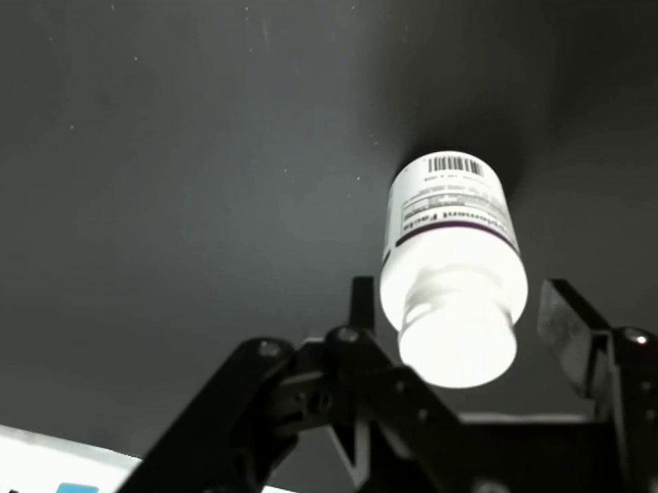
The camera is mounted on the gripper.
Query: gripper aperture needed for the bottle at (452, 274)?
(a) 5.1 centimetres
(b) 10.4 centimetres
Result: (a)
Query: Could you estimate how far the bottle at (452, 274) is from the camera?
(a) 9.4 centimetres
(b) 16.5 centimetres
(c) 5.4 centimetres
(d) 28.9 centimetres
Result: (b)
